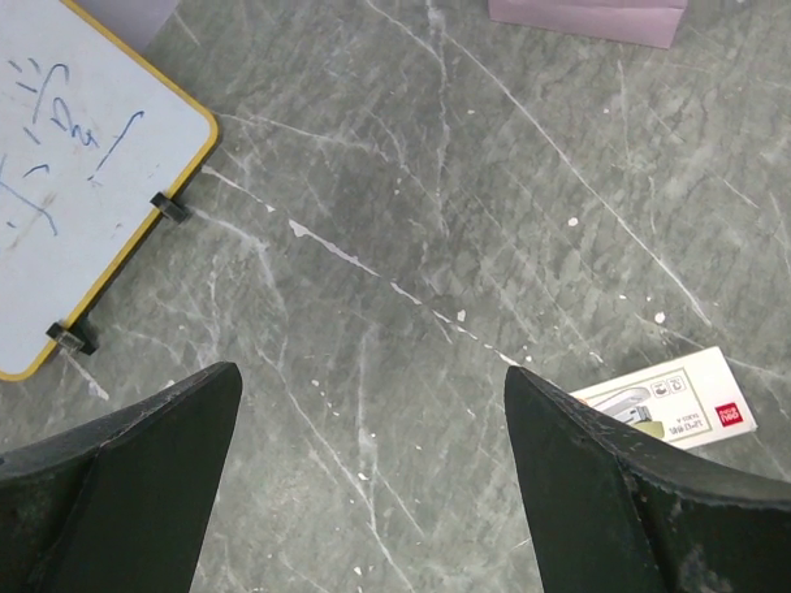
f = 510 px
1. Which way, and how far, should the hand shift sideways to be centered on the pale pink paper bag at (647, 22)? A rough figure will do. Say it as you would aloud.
Right nineteen centimetres
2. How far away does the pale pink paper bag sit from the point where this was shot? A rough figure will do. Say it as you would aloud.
Thirty-nine centimetres
